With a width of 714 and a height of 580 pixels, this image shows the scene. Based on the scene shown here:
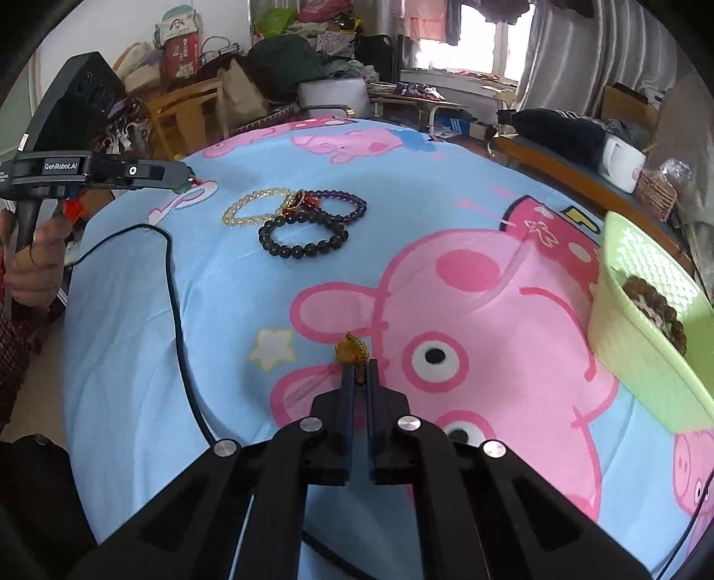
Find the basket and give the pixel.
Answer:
(642,357)

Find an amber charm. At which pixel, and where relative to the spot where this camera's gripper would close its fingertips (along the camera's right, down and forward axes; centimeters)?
(351, 349), offset (-0.5, -1.5, 0.0)

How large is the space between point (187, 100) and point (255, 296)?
1478 mm

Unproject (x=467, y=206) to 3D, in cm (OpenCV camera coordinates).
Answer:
(10.4, -9.4, 23.7)

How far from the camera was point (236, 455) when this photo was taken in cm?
6.2

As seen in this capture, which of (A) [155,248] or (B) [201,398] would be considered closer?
(B) [201,398]

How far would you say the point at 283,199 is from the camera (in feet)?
0.799

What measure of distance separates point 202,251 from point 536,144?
529mm

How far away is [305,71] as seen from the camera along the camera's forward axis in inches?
44.75

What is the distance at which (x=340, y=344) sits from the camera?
0.131m

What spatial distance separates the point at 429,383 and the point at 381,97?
1.916m

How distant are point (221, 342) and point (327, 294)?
2.71 inches

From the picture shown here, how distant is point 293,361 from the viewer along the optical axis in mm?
132

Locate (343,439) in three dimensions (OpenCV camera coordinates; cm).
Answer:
(-0.5, 4.1, 7.6)

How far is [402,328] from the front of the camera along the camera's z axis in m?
0.145

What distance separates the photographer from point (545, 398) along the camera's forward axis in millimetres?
112

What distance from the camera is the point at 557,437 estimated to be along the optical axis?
97 mm

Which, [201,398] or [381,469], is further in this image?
[201,398]

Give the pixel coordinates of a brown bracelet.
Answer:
(654, 308)

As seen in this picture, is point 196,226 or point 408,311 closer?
point 408,311
